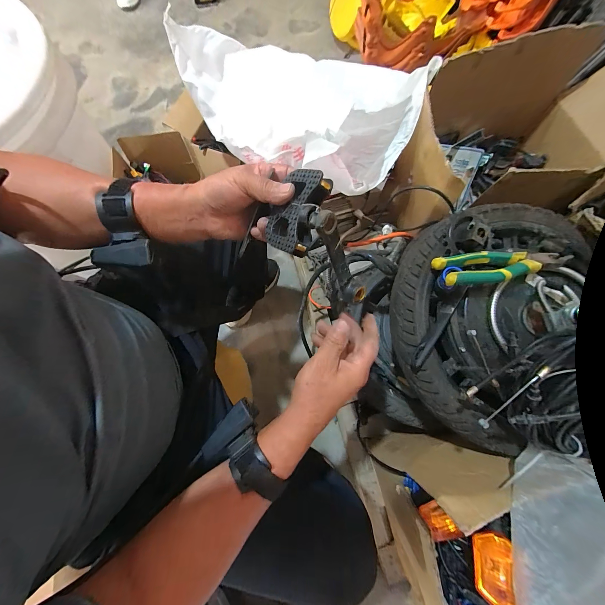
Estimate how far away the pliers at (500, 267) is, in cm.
37.2
